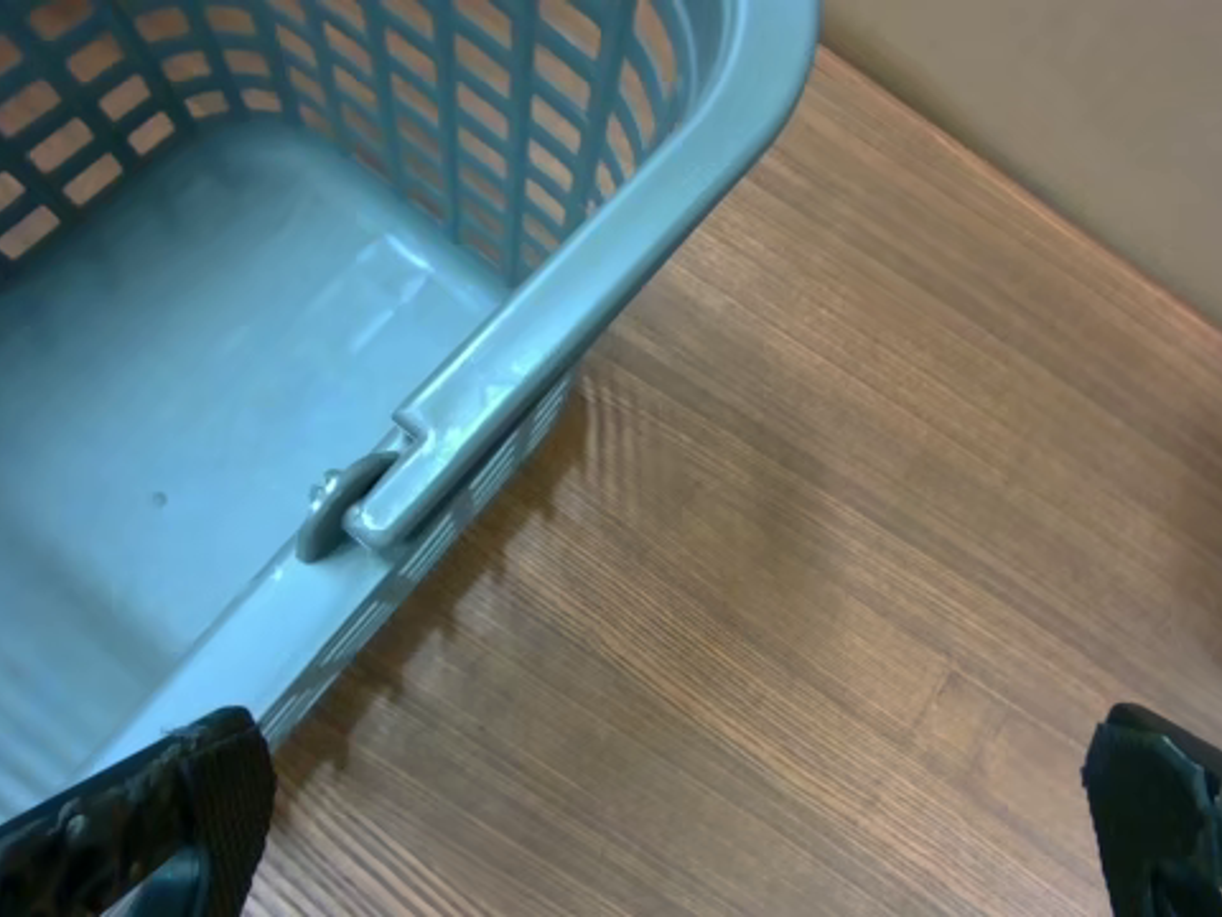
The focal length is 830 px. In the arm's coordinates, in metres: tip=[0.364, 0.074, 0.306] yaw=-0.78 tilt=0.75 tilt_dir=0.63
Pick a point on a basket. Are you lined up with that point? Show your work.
Basket: pixel (271, 227)
Spot straight below the gripper: (578, 709)
Gap right in the picture ≈ -0.163 m
Gap up in the picture ≈ 0.224 m
Picture right, in the arm's axes = (cos(yaw), sin(yaw)) = (cos(-0.78), sin(-0.78)) = (0.711, -0.703)
Picture up, in the arm's axes = (-sin(yaw), cos(yaw)) = (0.703, 0.711)
Move = gap right * picture right + gap up * picture up = -0.163 * (0.711, -0.703) + 0.224 * (0.703, 0.711) = (0.042, 0.274) m
Goal = tip + move = (0.364, 0.074) + (0.042, 0.274) = (0.406, 0.348) m
Distance to move = sqrt(0.042^2 + 0.274^2) = 0.277 m
Lined up (within 0.02 m)? 0.277 >= 0.02, so no
